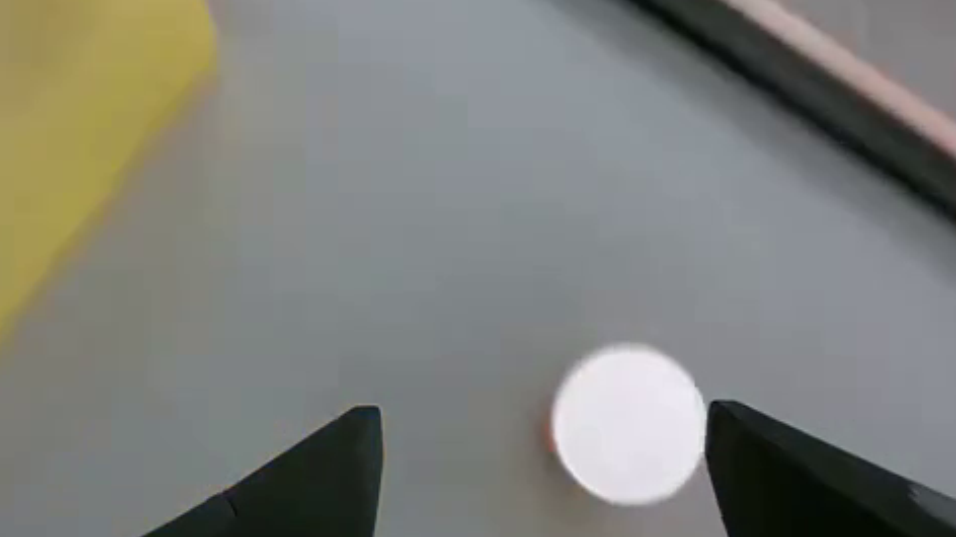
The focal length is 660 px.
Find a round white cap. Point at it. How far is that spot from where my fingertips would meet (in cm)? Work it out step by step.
Where the fingertips would meet: pixel (560, 439), depth ≈ 10.9 cm
Round white cap: pixel (628, 418), depth ≈ 19.5 cm
Ahead = object depth - fingertip depth = 19.5 - 10.9 = 8.6 cm
Right of the fingertips ≈ 2.8 cm
Down from the fingertips ≈ 0.9 cm
Straight-line distance = √(ahead² + right² + down²) = √(8.6² + 2.8² + 0.9²) = 9.1 cm
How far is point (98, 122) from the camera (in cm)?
22.9
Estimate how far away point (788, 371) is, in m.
0.261
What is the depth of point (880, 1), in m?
0.295
